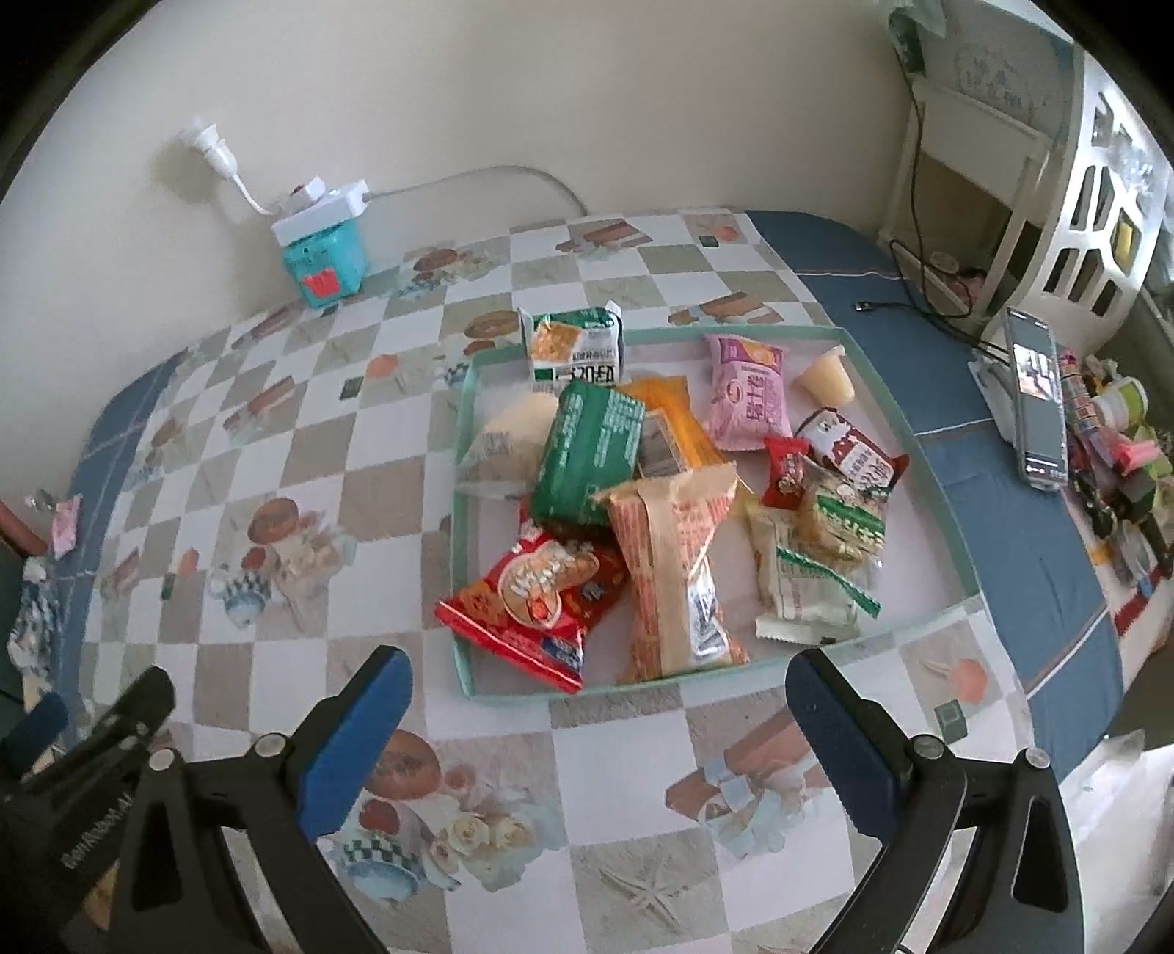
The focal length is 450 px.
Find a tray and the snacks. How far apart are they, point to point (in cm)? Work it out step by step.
Tray: pixel (470, 683), depth ~ 21.2 cm
Snacks: pixel (661, 514), depth ~ 18.8 cm
Offset across the image ~ 12.5 cm
Depth offset = 21.2 - 18.8 = 2.4 cm
Distance = sqrt(offset across the image**2 + depth offset**2) = sqrt(12.5**2 + 2.4**2) = 12.7 cm
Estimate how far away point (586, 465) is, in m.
0.212
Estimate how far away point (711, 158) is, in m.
0.412
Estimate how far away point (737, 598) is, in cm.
23.2
